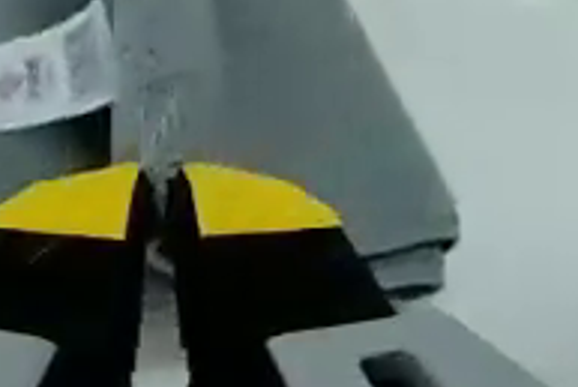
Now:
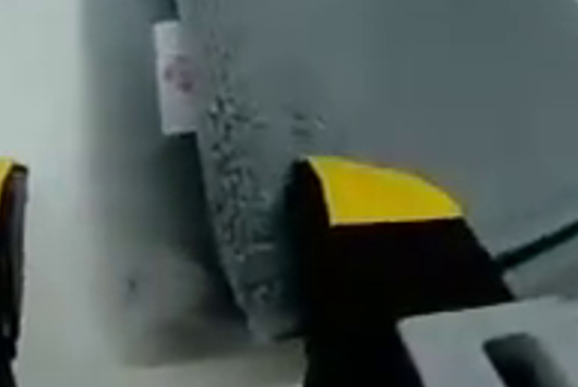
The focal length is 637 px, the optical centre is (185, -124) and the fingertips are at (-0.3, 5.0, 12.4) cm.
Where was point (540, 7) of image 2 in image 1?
[346, 78]
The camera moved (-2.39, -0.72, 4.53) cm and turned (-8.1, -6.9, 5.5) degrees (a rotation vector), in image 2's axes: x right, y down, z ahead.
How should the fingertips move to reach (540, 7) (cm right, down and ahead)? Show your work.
Same point in image 1: (346, 78)
Lens distortion: too large to triangulate
Estimated depth ≈ 18.6 cm
Right of the camera ≈ 11.9 cm
Down from the camera ≈ 4.4 cm
Offset = (right, down, depth) − fingertips = (11.9, 4.4, 18.6) − (-0.3, 5.0, 12.4) = (12.2, -0.6, 6.2) cm
If I closed now, would that point be between the fingertips? no
